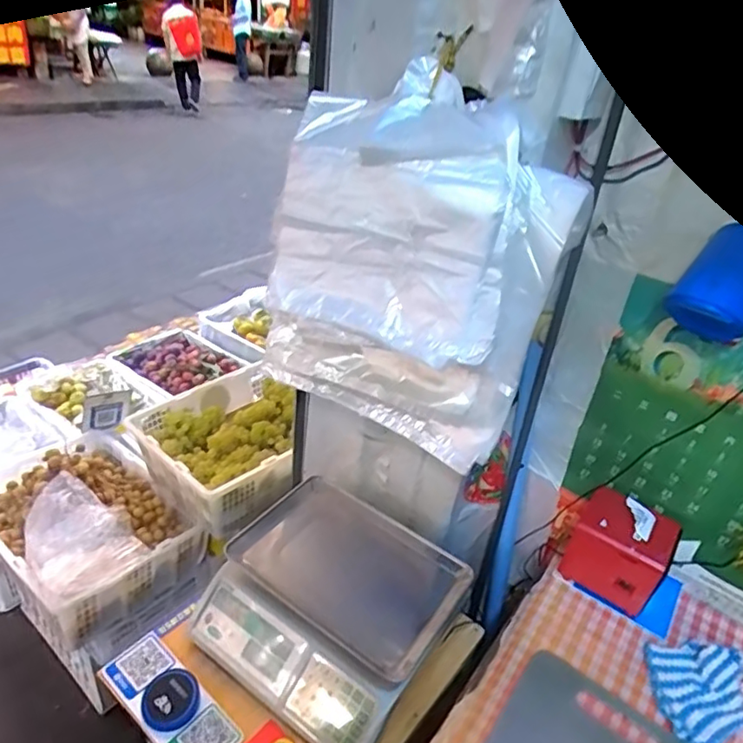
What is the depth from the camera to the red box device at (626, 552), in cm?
87.4
